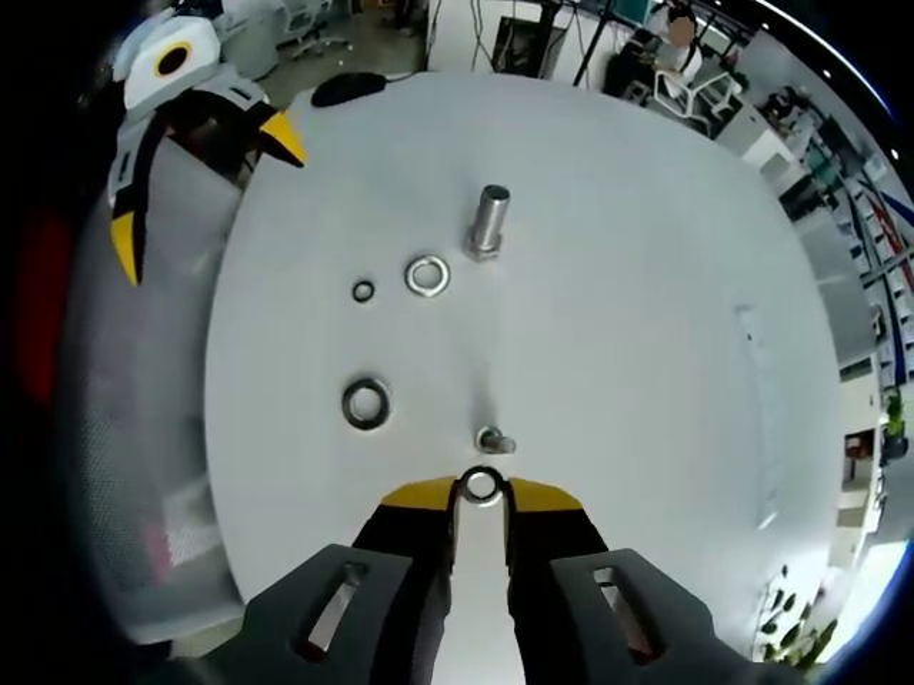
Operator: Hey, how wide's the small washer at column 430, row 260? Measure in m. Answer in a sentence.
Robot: That'd be about 0.033 metres.
